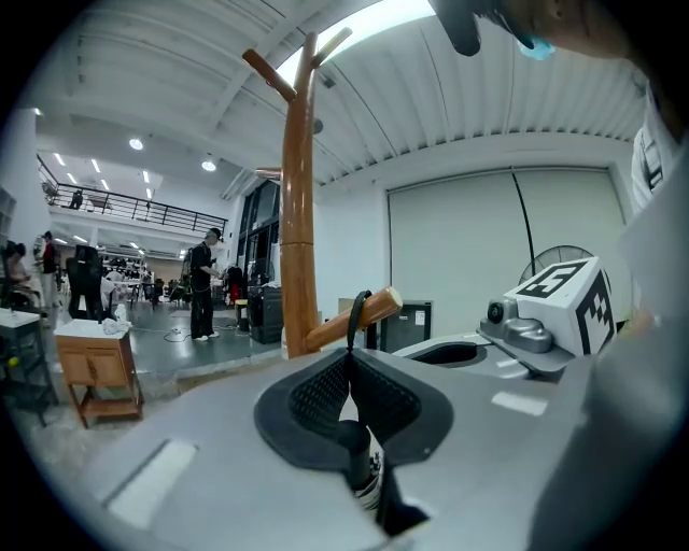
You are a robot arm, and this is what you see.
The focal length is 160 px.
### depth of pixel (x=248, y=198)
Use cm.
507.4 cm

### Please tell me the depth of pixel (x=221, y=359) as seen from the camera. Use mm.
1426 mm

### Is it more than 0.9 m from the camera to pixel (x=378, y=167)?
yes

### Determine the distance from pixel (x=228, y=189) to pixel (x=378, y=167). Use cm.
569.8 cm

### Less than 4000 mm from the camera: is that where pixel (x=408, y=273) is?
yes

